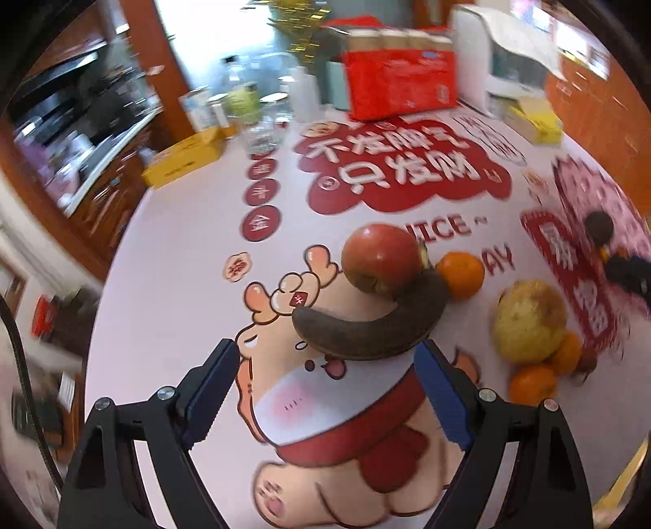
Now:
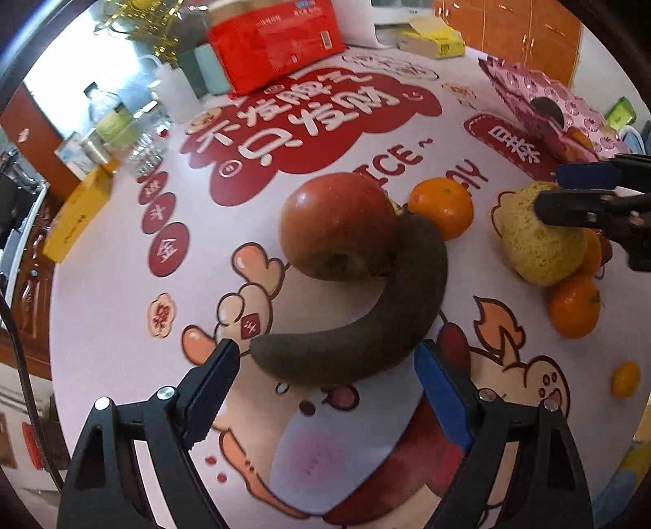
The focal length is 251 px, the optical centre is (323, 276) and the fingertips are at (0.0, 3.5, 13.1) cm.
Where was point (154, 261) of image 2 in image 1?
[246, 227]
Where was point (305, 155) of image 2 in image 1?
[386, 197]
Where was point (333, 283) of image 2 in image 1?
[363, 294]
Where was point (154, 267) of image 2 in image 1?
[244, 231]
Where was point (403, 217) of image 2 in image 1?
[427, 272]
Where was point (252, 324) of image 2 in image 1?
[300, 299]
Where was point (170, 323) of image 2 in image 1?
[242, 274]
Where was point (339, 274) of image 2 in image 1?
[369, 290]
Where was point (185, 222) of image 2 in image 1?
[280, 209]
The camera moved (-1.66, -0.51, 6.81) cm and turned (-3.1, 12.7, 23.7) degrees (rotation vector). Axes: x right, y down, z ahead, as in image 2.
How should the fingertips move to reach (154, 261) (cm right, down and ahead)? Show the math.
In image 1: (246, 227)
Lens distortion: too large to triangulate
Estimated depth ≈ 20.3 cm
Right of the camera ≈ -16.4 cm
Down from the camera ≈ -1.5 cm
Offset = (right, down, depth) - fingertips = (-16.4, -1.5, 20.3) - (0.0, 3.5, 13.1) = (-16.4, -5.0, 7.2) cm
Between the fingers? no
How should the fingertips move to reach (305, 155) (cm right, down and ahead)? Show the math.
In image 1: (386, 197)
Lens distortion: too large to triangulate
Estimated depth ≈ 22.3 cm
Right of the camera ≈ -1.8 cm
Down from the camera ≈ -11.7 cm
Offset = (right, down, depth) - fingertips = (-1.8, -11.7, 22.3) - (0.0, 3.5, 13.1) = (-1.8, -15.2, 9.2) cm
Between the fingers? no
